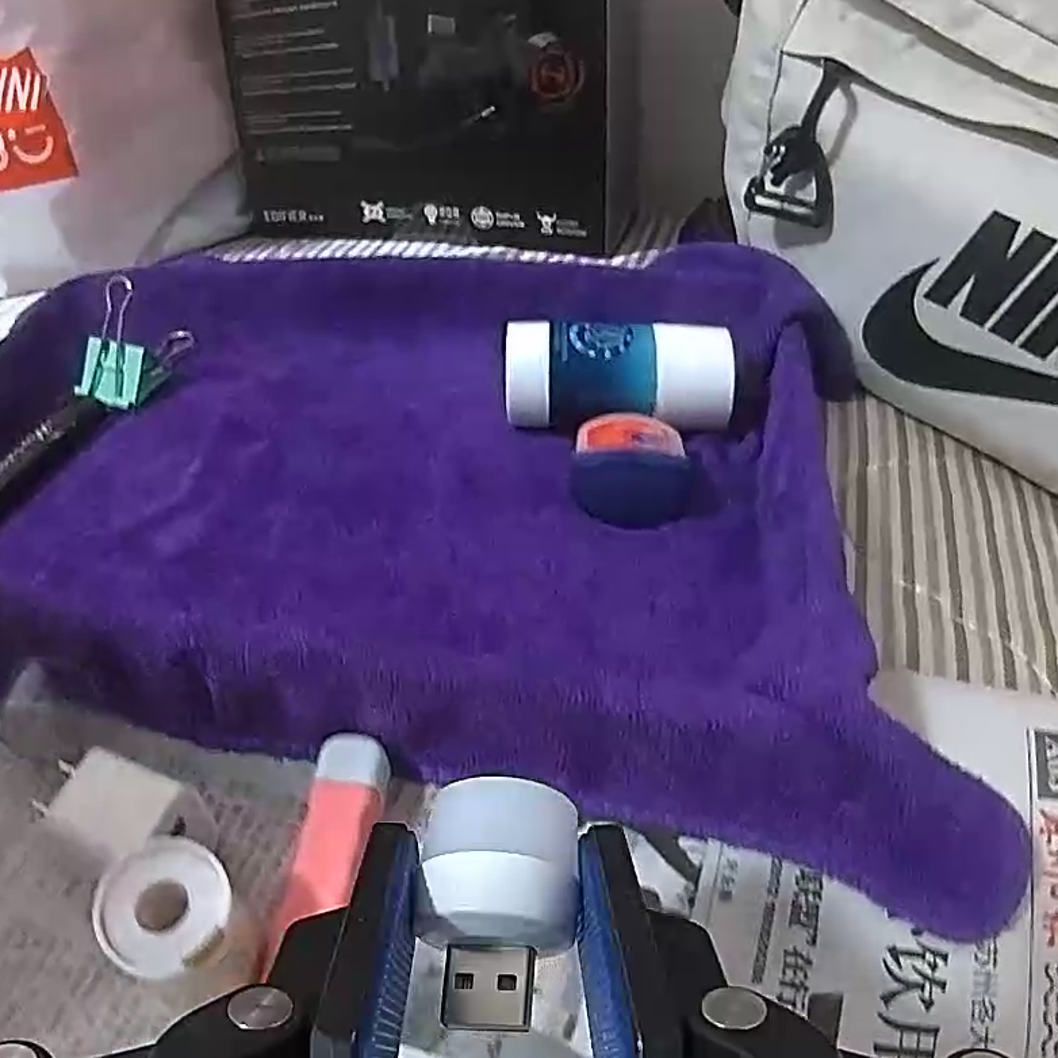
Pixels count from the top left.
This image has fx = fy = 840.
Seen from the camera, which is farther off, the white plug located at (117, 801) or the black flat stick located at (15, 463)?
The black flat stick.

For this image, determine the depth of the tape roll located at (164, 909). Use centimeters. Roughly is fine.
I'd say 15 centimeters.

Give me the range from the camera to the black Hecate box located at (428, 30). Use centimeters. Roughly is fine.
Looks like 32 centimeters.

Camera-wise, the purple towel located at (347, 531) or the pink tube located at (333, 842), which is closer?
The pink tube, it seems.

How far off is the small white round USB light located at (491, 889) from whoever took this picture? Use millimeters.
That's 105 millimeters.

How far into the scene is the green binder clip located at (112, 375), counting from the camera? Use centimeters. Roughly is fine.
Roughly 31 centimeters from the viewpoint.

